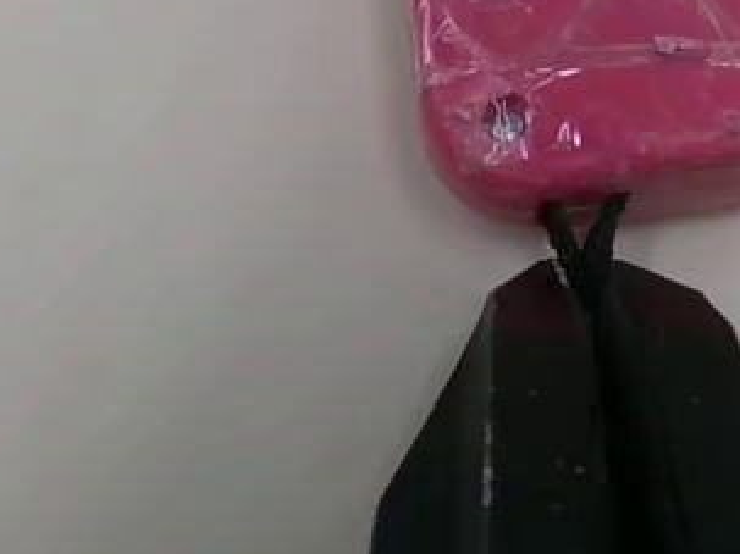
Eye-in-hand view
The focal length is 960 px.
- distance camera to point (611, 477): 7.7cm
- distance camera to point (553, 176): 9.0cm
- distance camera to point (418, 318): 10.3cm
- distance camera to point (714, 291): 10.1cm
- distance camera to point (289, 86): 11.7cm
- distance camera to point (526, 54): 9.3cm
